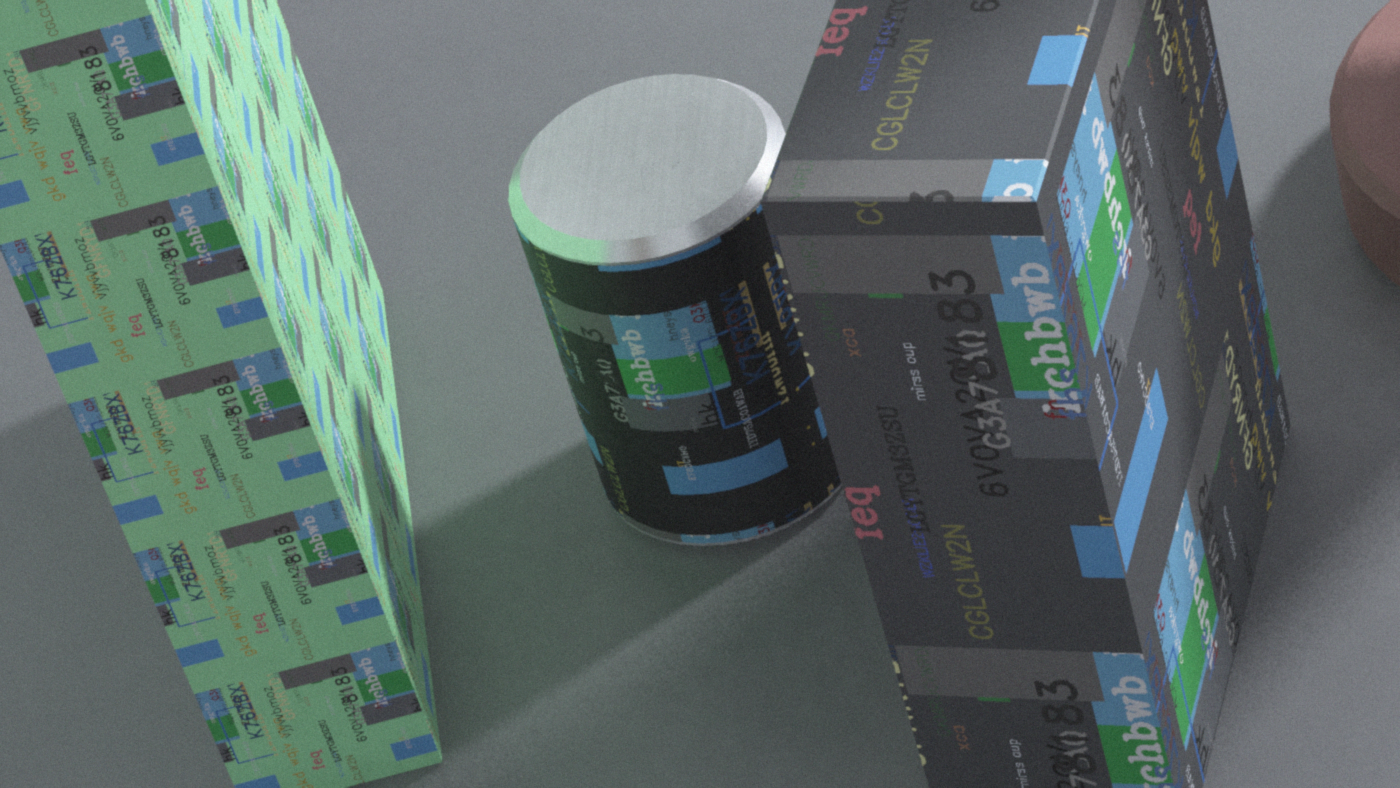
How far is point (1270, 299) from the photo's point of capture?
124.6 cm

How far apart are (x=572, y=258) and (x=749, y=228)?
4.6 centimetres

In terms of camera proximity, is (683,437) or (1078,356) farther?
(683,437)

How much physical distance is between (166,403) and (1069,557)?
223mm

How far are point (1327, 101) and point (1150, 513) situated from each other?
10.68 inches

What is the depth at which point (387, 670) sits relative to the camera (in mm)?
1163

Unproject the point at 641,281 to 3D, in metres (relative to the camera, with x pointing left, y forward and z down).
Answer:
(0.015, 1.156, -0.029)

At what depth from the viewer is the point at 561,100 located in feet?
4.546

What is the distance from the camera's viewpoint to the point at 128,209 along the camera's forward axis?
3.470 ft

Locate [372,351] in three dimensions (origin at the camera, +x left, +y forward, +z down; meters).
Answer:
(0.092, 1.272, -0.012)

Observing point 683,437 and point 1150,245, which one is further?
point 683,437

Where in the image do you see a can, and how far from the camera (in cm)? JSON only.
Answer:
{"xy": [675, 307], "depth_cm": 116.2}

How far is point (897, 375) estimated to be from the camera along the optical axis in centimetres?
101.8

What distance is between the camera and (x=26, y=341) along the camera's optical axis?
1.359m

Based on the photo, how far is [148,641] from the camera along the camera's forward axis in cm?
124.8

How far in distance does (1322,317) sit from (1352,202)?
1.28 inches

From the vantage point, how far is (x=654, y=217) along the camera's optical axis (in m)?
1.156
